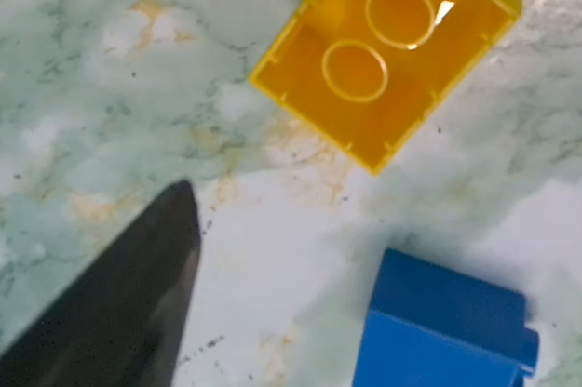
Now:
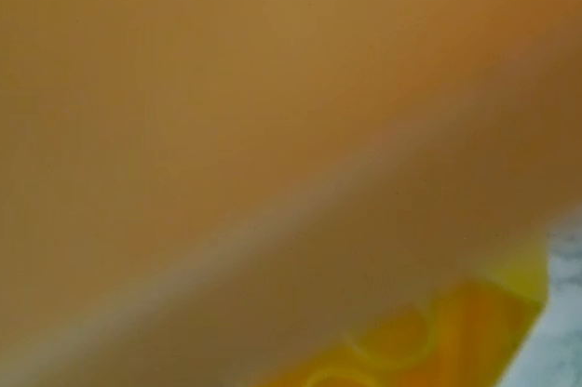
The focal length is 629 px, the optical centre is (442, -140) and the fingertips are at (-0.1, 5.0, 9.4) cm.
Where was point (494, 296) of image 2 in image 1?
[483, 3]
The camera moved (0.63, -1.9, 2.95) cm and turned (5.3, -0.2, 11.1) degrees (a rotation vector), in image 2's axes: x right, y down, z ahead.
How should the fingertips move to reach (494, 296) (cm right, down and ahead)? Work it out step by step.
Same point in image 1: (483, 3)
Lens distortion: small
Without the rotation = (483, 3) rotated by (-5.3, 0.2, -11.1) degrees = (519, 54)
Shift in y = 54 - 296 = -242 px
Pixels from centre = 54 - (-140) = 194 px
Depth = (focal length * move down - pixels from centre * move ahead) / shift = (629 * (-1.9) - 194 * 2.95) / (-242) = (-1195.1 - 572.3) / (-242) = -1767.4 / (-242) = 7.3 cm
Right of the camera ≈ 0.6 cm
Down from the camera ≈ 4.8 cm
Offset = (right, down, depth) - fingertips = (0.6, 4.8, 7.3) - (-0.1, 5.0, 9.4) = (0.7, -0.2, -2.1) cm
Would the fingertips close on that exact spot? maybe
